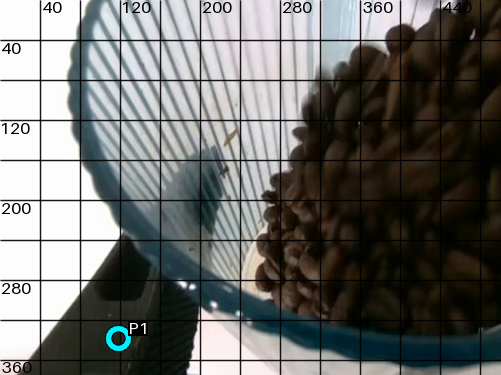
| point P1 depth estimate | 3.0 in. |
